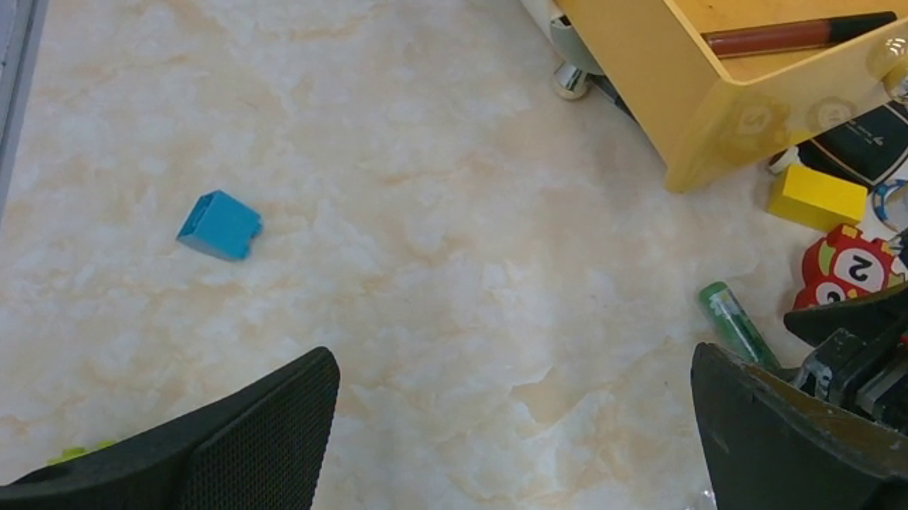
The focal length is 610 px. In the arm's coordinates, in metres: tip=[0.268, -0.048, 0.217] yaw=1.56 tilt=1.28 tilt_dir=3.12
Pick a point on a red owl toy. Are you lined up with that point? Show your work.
Red owl toy: pixel (846, 259)
Where the gripper would land if lowered straight down: (502, 463)
Offset right in the picture ≈ 0.207 m
Offset up in the picture ≈ 0.116 m
Picture right, in the arm's axes = (cos(yaw), sin(yaw)) = (cos(1.56), sin(1.56)) = (0.011, 1.000)
Picture up, in the arm's axes = (-sin(yaw), cos(yaw)) = (-1.000, 0.011)
Move = offset right * picture right + offset up * picture up = 0.207 * (0.011, 1.000) + 0.116 * (-1.000, 0.011) = (-0.114, 0.208) m
Target = tip + move = (0.268, -0.048) + (-0.114, 0.208) = (0.154, 0.160) m
Distance to move = sqrt((-0.114)^2 + 0.208^2) = 0.237 m
Lined up (within 0.02 m)? 0.237 >= 0.02, so no
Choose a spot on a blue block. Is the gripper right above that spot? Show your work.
Blue block: pixel (223, 223)
Where the gripper would land if lowered straight down: (502, 463)
Offset right in the picture ≈ -0.164 m
Offset up in the picture ≈ 0.131 m
Picture right, in the arm's axes = (cos(yaw), sin(yaw)) = (cos(1.56), sin(1.56)) = (0.011, 1.000)
Picture up, in the arm's axes = (-sin(yaw), cos(yaw)) = (-1.000, 0.011)
Move = offset right * picture right + offset up * picture up = -0.164 * (0.011, 1.000) + 0.131 * (-1.000, 0.011) = (-0.133, -0.163) m
Target = tip + move = (0.268, -0.048) + (-0.133, -0.163) = (0.135, -0.211) m
Distance to move = sqrt((-0.133)^2 + (-0.163)^2) = 0.210 m
Lined up (within 0.02 m)? 0.210 >= 0.02, so no
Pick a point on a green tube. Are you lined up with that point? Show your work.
Green tube: pixel (730, 321)
Where the gripper would land if lowered straight down: (502, 463)
Offset right in the picture ≈ 0.131 m
Offset up in the picture ≈ 0.077 m
Picture right, in the arm's axes = (cos(yaw), sin(yaw)) = (cos(1.56), sin(1.56)) = (0.011, 1.000)
Picture up, in the arm's axes = (-sin(yaw), cos(yaw)) = (-1.000, 0.011)
Move = offset right * picture right + offset up * picture up = 0.131 * (0.011, 1.000) + 0.077 * (-1.000, 0.011) = (-0.076, 0.132) m
Target = tip + move = (0.268, -0.048) + (-0.076, 0.132) = (0.192, 0.084) m
Distance to move = sqrt((-0.076)^2 + 0.132^2) = 0.152 m
Lined up (within 0.02 m)? 0.152 >= 0.02, so no
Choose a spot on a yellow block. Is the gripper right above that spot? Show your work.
Yellow block: pixel (818, 201)
Where the gripper would land if lowered straight down: (502, 463)
Offset right in the picture ≈ 0.192 m
Offset up in the picture ≈ 0.152 m
Picture right, in the arm's axes = (cos(yaw), sin(yaw)) = (cos(1.56), sin(1.56)) = (0.011, 1.000)
Picture up, in the arm's axes = (-sin(yaw), cos(yaw)) = (-1.000, 0.011)
Move = offset right * picture right + offset up * picture up = 0.192 * (0.011, 1.000) + 0.152 * (-1.000, 0.011) = (-0.150, 0.194) m
Target = tip + move = (0.268, -0.048) + (-0.150, 0.194) = (0.118, 0.146) m
Distance to move = sqrt((-0.150)^2 + 0.194^2) = 0.245 m
Lined up (within 0.02 m)? 0.245 >= 0.02, so no
